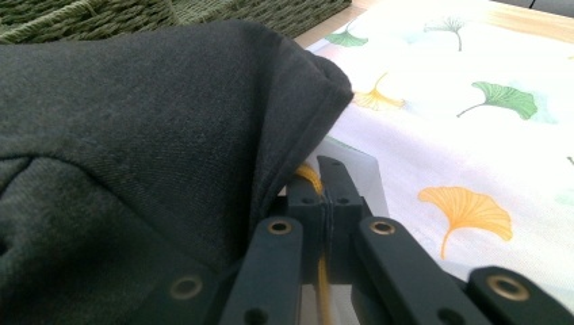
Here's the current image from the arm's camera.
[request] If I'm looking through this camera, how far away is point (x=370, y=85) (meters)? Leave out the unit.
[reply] 0.280
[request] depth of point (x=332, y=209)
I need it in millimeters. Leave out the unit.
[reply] 80
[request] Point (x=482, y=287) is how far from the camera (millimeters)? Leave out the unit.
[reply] 54
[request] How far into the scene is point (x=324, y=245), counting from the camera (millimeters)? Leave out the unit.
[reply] 84
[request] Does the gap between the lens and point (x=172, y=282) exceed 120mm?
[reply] nope
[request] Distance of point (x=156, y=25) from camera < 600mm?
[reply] yep
